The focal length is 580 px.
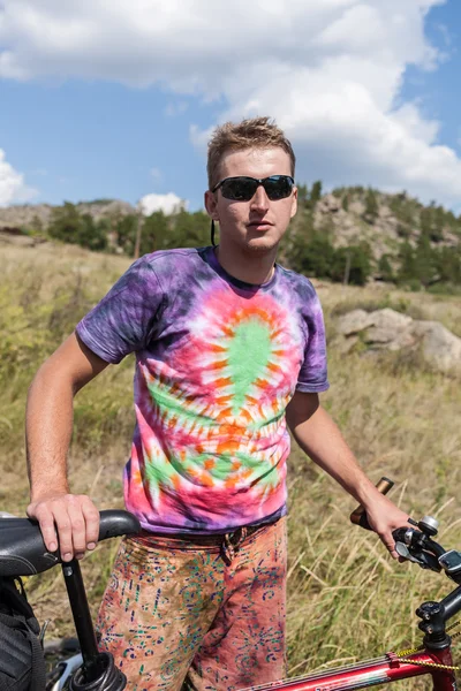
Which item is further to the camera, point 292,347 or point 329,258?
point 329,258

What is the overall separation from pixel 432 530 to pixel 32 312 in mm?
6002

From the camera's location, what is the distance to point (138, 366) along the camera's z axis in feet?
5.63

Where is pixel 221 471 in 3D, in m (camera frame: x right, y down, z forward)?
(-0.02, 0.36, 1.64)

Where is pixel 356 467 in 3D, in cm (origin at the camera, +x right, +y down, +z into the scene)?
(42, 40, 190)

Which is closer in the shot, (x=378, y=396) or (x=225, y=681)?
(x=225, y=681)

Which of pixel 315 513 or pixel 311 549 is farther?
pixel 315 513

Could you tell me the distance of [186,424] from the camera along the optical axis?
1637mm

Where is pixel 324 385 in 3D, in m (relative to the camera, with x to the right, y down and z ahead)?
(0.32, 0.14, 1.99)

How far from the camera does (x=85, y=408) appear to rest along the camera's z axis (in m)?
4.78

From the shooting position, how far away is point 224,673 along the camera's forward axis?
6.08ft

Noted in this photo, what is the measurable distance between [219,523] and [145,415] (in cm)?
38

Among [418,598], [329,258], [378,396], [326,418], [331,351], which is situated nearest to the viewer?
[326,418]

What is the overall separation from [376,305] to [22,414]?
32.3 ft

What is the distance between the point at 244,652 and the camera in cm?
183

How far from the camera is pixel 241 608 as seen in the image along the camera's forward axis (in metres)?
1.79

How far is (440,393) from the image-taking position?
26.3 ft

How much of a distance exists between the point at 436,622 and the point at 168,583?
0.73m

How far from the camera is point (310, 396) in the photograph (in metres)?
2.02

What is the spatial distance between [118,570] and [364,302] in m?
12.2

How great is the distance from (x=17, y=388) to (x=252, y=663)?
3775 millimetres

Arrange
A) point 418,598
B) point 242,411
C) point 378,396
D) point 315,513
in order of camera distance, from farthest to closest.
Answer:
point 378,396 > point 315,513 > point 418,598 > point 242,411

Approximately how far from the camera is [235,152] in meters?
1.72
